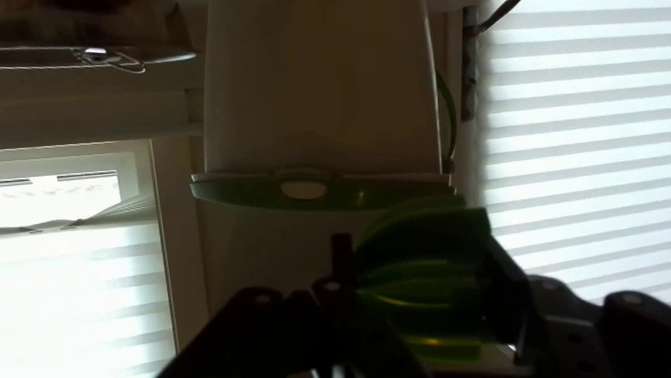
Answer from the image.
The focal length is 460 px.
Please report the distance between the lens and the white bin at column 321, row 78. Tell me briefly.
31.9 cm from the camera.
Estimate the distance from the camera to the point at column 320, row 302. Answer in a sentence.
The point at column 320, row 302 sits about 11.3 cm away.
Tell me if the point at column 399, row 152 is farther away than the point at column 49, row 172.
No.
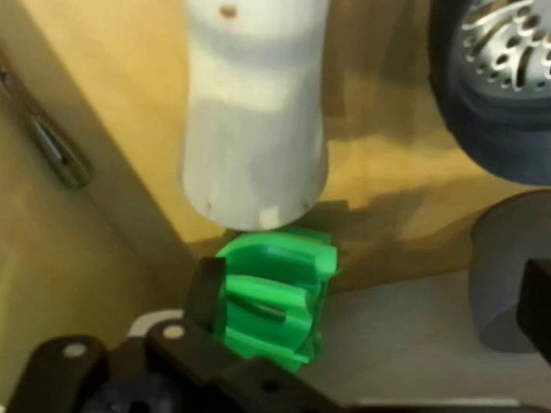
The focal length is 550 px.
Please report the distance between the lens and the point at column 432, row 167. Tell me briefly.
21.3 cm from the camera.
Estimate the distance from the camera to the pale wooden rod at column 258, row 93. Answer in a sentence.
The pale wooden rod at column 258, row 93 sits about 12.3 cm away.
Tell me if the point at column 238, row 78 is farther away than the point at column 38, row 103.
No.
